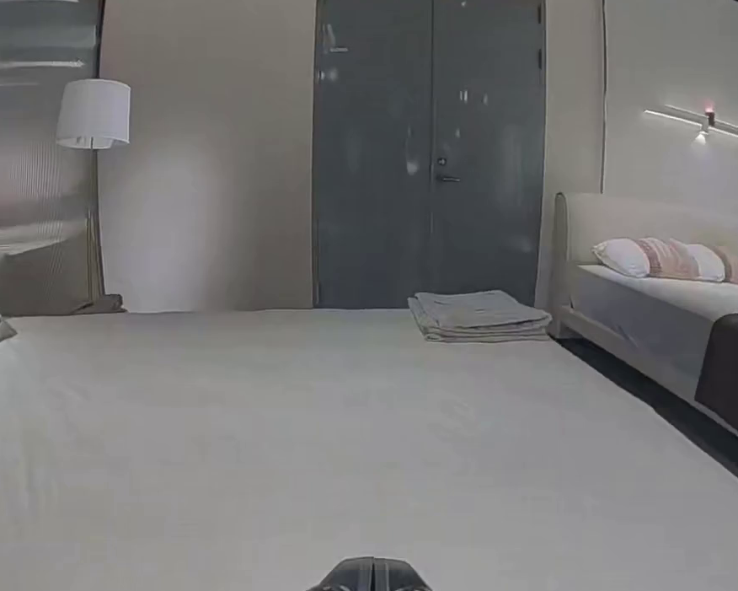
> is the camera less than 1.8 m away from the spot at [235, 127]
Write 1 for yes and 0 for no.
0
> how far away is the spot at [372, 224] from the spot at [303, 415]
2.30 m.
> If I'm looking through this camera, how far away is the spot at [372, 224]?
2.89 m.
